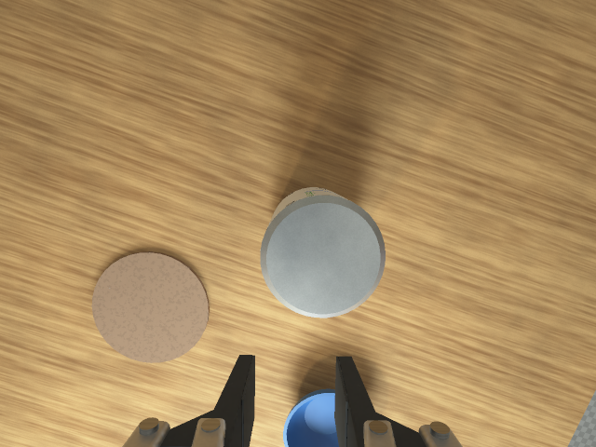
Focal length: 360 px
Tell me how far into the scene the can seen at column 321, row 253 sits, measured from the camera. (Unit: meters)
0.21 m

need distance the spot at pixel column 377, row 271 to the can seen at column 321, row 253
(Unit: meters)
0.03 m

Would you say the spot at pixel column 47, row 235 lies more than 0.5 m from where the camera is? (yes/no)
no

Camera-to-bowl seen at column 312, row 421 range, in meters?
0.34 m

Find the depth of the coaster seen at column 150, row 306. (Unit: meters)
0.32 m

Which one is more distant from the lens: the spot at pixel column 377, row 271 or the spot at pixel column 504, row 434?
the spot at pixel column 504, row 434

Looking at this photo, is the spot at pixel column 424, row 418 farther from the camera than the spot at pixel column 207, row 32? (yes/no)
yes

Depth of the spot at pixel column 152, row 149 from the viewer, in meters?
0.30 m

